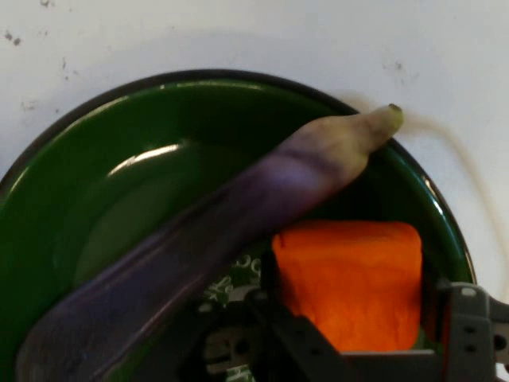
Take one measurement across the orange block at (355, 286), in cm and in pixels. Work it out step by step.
Physical size ≈ 4.6 cm
Edges: (281, 286), (421, 286)
Size in pixels = 421 − 281 = 140 px
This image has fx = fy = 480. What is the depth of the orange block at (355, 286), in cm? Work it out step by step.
Distance from the camera = focal length × physical size / size in pixels = 480 × 4.6 / 140 = 15.8 cm
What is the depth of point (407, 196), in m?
0.21
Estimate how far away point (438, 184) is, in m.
0.23
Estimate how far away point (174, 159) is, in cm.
23.4
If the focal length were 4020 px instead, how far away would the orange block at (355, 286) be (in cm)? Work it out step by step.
Distance from the camera = focal length × physical size / size in pixels = 4020 × 4.6 / 140 = 132.1 cm
